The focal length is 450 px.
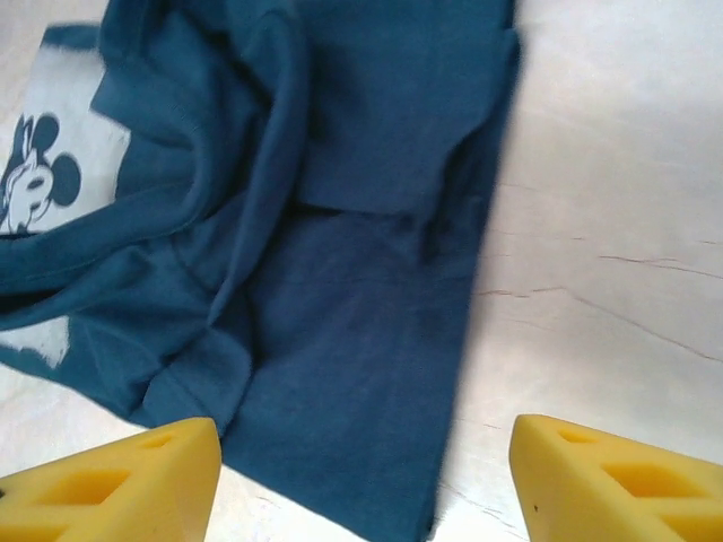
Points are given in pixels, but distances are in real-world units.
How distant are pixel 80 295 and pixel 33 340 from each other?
0.338 ft

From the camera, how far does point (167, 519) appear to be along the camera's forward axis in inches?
2.81

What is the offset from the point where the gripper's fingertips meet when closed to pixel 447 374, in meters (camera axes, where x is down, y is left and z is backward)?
(0.002, -0.031, -0.067)

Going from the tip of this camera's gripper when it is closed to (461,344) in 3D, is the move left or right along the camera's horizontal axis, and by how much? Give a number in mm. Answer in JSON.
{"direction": "right", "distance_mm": 36}

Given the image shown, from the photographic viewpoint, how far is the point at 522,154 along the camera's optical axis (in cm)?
16.1

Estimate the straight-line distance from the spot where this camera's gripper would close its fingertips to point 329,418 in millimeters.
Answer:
91

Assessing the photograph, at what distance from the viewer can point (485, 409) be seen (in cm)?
15.7

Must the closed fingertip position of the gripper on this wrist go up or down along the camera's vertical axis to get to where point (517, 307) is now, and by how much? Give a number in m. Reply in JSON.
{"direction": "up", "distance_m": 0.023}

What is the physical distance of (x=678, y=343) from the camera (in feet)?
0.440

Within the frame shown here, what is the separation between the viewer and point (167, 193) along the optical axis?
0.525ft

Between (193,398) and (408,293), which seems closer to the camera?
(408,293)

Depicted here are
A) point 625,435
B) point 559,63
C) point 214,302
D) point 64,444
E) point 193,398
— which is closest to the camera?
point 625,435

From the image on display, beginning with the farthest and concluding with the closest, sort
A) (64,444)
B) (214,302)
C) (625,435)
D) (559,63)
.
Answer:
(64,444), (214,302), (559,63), (625,435)

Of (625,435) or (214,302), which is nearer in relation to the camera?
(625,435)

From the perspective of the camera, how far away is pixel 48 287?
0.176 meters

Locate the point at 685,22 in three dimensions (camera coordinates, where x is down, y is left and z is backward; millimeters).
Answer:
(-81, -106, -143)

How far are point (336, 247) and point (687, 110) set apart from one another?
13.0 centimetres

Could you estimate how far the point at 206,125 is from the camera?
153 mm

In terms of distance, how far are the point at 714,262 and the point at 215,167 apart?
0.532ft

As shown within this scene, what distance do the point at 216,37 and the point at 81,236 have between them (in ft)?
0.311

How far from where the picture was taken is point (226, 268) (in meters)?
0.179

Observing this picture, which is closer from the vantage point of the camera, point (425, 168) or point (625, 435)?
point (625, 435)

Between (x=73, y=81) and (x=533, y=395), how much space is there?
287 mm

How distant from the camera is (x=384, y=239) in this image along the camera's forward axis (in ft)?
0.580

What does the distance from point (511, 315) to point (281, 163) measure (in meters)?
0.101

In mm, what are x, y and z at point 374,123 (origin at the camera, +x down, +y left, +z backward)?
(-62, -8, -183)

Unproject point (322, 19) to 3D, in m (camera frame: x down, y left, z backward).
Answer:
(-0.115, 0.015, -0.201)
